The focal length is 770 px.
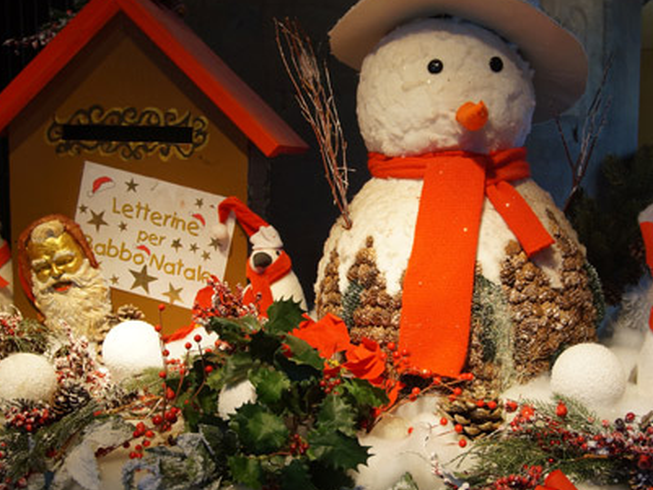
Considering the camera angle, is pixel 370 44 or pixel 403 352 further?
pixel 370 44

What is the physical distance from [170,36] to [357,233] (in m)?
0.53

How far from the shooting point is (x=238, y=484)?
1040 mm

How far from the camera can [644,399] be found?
1.19m

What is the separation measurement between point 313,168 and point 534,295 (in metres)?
1.05

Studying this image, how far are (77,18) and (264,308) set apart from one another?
0.68 m

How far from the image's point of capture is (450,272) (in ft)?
4.02

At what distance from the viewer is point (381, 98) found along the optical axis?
1.35m

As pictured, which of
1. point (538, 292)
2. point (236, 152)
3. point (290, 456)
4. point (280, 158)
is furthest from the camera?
point (280, 158)

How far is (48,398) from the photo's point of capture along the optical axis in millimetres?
1264

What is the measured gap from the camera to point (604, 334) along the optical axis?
1.56 m

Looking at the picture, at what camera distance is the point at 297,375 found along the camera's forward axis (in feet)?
3.55

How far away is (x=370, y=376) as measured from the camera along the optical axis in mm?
1165

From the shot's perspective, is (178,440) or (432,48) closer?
(178,440)

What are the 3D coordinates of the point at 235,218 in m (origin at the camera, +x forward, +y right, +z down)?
(1.50, -0.17, -0.05)

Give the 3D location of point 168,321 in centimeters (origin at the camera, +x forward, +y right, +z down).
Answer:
(160, -32, 16)

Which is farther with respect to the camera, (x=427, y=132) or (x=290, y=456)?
(x=427, y=132)

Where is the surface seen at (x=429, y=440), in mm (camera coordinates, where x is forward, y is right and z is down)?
(1115, 150, 285)

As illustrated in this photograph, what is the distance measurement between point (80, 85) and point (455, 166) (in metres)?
0.81

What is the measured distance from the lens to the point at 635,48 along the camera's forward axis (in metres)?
2.82

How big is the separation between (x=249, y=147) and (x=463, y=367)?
581 mm

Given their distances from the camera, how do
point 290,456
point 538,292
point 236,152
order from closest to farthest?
point 290,456, point 538,292, point 236,152

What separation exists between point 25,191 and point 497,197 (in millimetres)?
997
